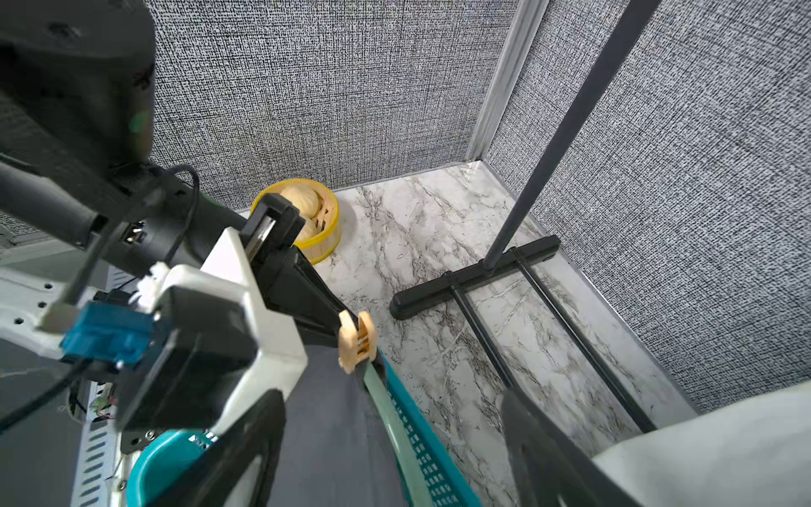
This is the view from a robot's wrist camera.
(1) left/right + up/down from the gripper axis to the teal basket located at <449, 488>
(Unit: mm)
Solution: Aligning the claw with the teal basket located at <449, 488> in the gripper's own frame takes 56 millimetres to the right and 260 millimetres down.
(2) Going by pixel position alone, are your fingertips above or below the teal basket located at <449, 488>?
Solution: In the image, the fingertips are above the teal basket located at <449, 488>.
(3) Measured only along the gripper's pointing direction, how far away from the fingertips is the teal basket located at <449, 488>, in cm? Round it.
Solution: Estimated 10 centimetres.
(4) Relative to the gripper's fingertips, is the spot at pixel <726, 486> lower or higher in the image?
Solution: The spot at pixel <726, 486> is lower in the image.
